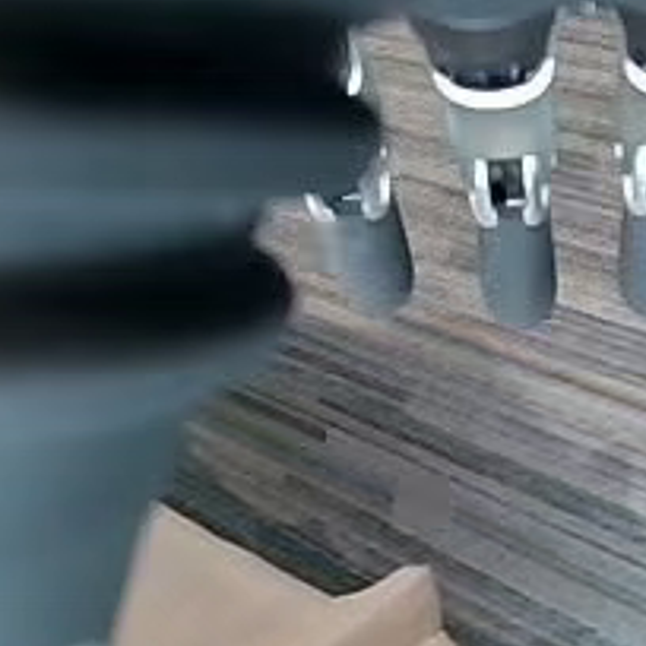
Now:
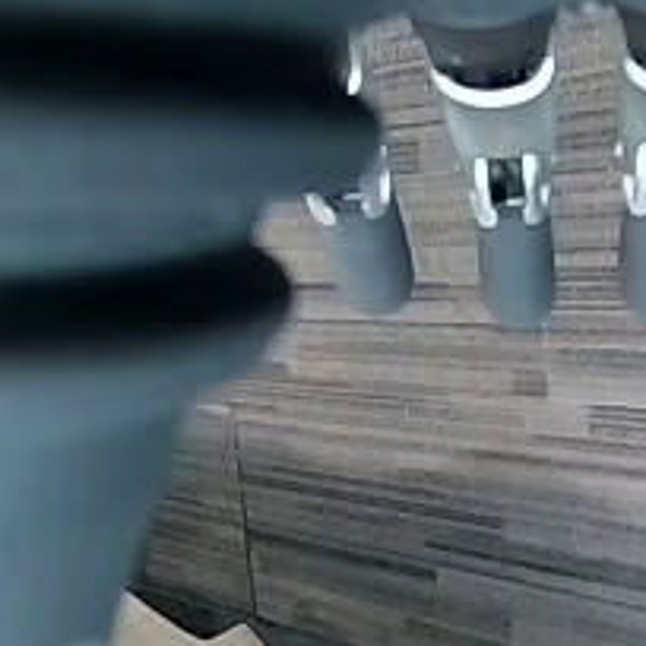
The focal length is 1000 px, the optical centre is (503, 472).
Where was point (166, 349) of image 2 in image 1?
on the gripper
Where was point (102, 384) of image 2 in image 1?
on the gripper
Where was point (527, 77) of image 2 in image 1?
on the gripper
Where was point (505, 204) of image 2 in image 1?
on the gripper
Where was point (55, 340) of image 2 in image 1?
on the gripper
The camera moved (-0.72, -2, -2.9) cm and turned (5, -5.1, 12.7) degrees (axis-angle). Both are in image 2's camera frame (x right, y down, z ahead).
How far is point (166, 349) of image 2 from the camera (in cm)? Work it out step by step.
Same point in image 1: it moves with the camera, so can't triangulate
Estimated depth ≈ 6.7 cm
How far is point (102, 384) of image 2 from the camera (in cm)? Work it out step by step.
Same point in image 1: it moves with the camera, so can't triangulate
Estimated depth ≈ 6.5 cm
